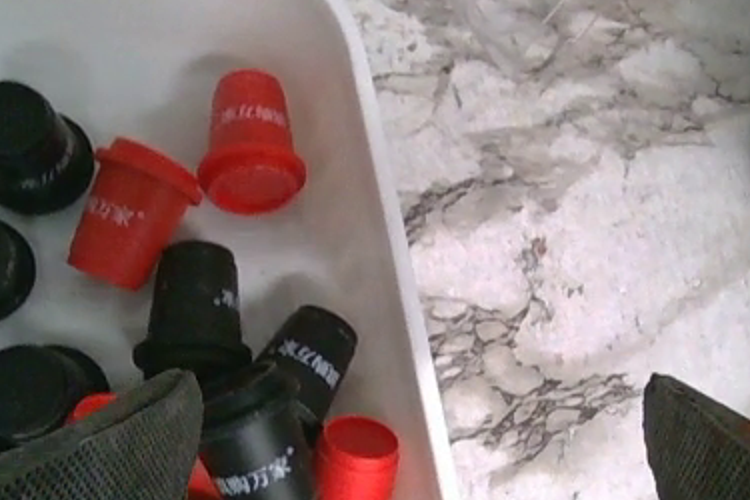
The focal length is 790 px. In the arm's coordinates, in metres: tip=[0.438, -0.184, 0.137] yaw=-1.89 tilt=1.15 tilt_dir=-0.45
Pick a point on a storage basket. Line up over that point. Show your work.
Storage basket: at (381, 193)
Spot straight below the gripper: (319, 430)
Error right in the image ≈ 0.012 m
Error up in the image ≈ 0.067 m
Image right, in the arm's axes = (cos(yaw), sin(yaw)) = (cos(-1.89), sin(-1.89)) = (-0.314, -0.949)
Image up, in the arm's axes = (-sin(yaw), cos(yaw)) = (0.949, -0.314)
Move = error right * image right + error up * image up = 0.012 * (-0.314, -0.949) + 0.067 * (0.949, -0.314) = (0.060, -0.032) m
Target = tip + move = (0.438, -0.184) + (0.060, -0.032) = (0.498, -0.216) m
Length of the move = sqrt(0.060^2 + (-0.032)^2) = 0.068 m
Already lined up (within 0.02 m)? 0.068 >= 0.02, so no
